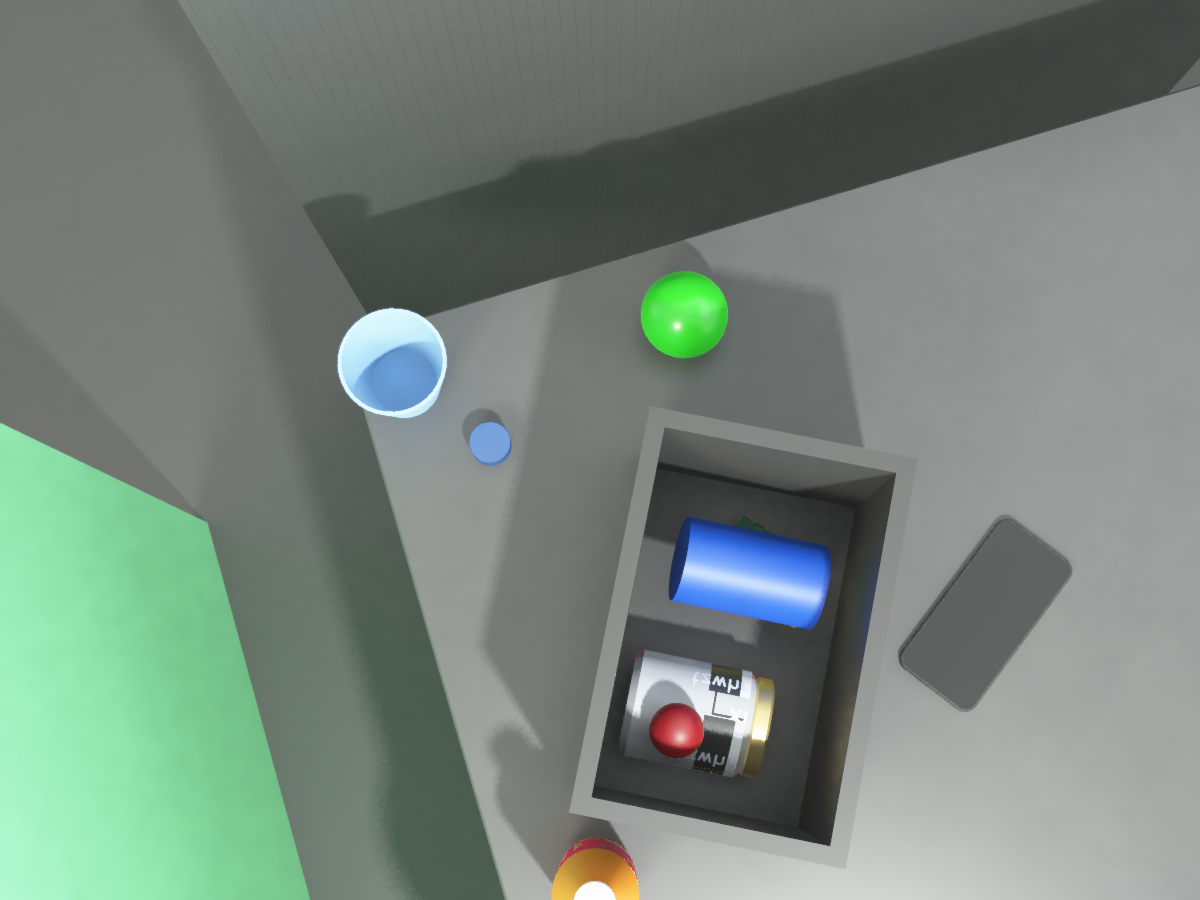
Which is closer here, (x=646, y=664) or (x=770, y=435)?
(x=770, y=435)

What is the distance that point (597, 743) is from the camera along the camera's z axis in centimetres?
125.1

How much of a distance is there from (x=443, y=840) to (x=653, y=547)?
2.779 ft

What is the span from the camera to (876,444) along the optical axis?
1.505 metres

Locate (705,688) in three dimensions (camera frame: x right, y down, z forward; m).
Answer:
(0.084, 0.190, 1.391)

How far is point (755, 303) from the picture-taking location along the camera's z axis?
152.5 cm

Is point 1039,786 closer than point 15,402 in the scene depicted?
Yes

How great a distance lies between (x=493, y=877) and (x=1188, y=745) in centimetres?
99.7

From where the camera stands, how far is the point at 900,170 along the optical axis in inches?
85.50

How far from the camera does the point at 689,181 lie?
1941 millimetres

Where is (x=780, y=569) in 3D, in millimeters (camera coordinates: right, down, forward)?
(140, 93, 1357)

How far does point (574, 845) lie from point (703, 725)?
0.168 m

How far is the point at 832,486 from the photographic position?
140.4cm

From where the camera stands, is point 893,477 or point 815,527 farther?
point 815,527

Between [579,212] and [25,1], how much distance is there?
936 millimetres

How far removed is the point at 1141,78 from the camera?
2.092 meters

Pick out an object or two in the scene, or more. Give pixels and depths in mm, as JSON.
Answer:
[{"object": "ball", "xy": [676, 730], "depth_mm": 1340}, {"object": "mug", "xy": [749, 573], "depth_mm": 1354}]

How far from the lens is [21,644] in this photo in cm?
136.9
